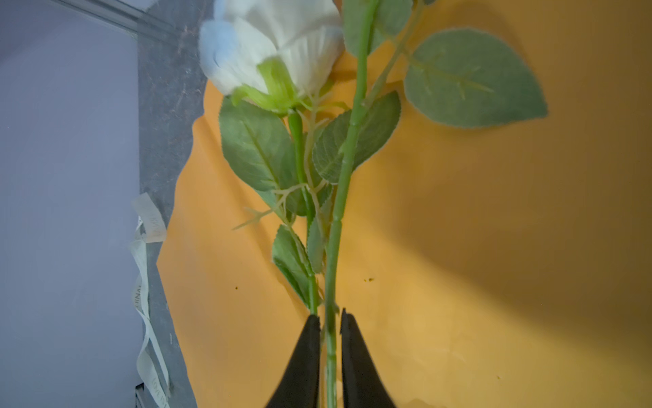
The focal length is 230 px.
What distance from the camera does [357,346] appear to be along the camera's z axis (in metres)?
0.074

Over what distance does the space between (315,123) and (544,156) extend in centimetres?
10.8

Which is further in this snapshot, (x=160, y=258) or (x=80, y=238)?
(x=80, y=238)

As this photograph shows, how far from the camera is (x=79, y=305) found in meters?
0.432

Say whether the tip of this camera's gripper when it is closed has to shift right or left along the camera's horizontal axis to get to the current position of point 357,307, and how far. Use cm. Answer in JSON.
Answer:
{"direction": "right", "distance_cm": 1.9}

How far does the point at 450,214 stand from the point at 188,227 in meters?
0.309

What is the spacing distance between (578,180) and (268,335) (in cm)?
21.9

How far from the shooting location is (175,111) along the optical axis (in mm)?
312

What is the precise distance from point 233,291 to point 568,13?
0.282 metres

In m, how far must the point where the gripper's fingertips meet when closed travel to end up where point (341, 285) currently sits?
0.054

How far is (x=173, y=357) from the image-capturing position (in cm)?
36.0

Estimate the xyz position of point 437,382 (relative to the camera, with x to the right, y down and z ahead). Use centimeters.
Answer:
(5.4, 8.6, 11.3)

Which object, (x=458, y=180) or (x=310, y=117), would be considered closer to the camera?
(x=458, y=180)

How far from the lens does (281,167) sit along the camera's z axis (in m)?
0.134

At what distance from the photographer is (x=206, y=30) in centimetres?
11.4

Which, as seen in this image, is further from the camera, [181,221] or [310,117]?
[181,221]

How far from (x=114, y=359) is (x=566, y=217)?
2.451ft

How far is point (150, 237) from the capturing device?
0.340 meters

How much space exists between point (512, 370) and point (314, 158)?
0.399ft

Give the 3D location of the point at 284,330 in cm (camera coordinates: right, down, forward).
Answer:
(-3.6, 10.2, 18.6)

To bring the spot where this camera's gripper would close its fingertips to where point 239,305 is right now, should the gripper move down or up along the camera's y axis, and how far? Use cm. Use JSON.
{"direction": "down", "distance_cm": 5.1}

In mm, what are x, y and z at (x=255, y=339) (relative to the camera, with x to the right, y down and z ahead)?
(-68, 125, 213)

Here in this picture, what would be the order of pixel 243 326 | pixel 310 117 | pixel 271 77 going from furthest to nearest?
pixel 243 326 → pixel 310 117 → pixel 271 77

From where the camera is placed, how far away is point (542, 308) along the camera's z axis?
0.287ft

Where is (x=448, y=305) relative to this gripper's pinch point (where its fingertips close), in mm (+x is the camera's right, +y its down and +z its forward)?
(58, -2, 14)

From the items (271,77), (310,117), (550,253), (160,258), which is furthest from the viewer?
(160,258)

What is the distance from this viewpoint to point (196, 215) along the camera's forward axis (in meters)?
0.280
